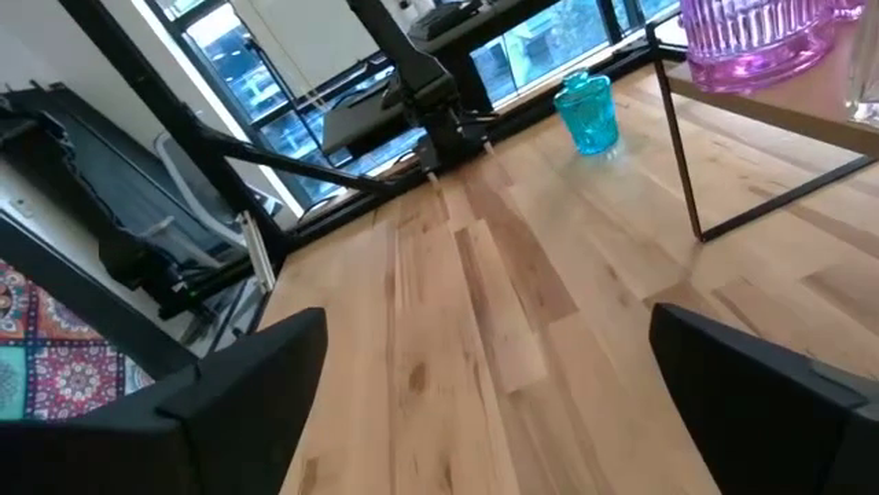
Would turning the camera to the left make the squat teal vase at <584, 98> drift toward the edge of the frame?
Answer:
yes
If the gripper is at the image centre, which way, left or right, must it move in the image to get away from the tall pink ribbed vase at <758, 40>?
Answer:
left
